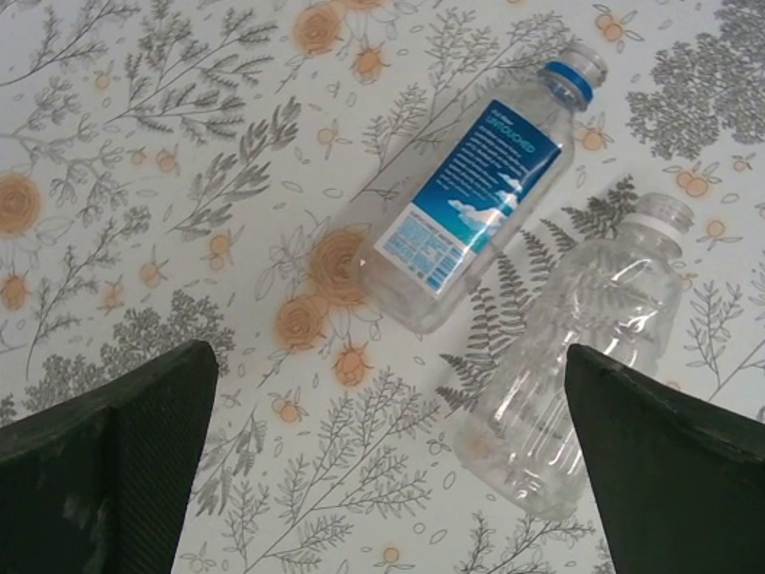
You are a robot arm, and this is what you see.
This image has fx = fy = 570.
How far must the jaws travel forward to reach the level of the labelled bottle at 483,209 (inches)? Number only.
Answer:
4
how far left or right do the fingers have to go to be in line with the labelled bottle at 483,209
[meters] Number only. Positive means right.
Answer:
0.04
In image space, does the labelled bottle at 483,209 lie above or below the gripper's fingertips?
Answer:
above
